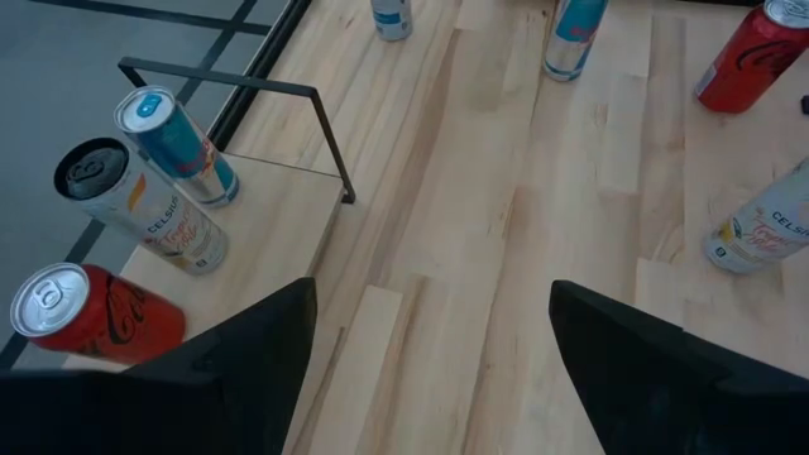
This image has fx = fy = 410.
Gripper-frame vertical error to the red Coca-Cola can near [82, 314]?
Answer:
Looks like 97 mm down.
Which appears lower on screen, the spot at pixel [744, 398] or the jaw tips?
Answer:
The spot at pixel [744, 398] is lower in the shot.
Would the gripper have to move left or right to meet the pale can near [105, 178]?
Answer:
Left!
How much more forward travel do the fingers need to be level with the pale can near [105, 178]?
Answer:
Roughly 190 mm ahead of the tips.
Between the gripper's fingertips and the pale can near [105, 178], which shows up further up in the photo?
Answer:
The pale can near [105, 178] is further up in the photo.
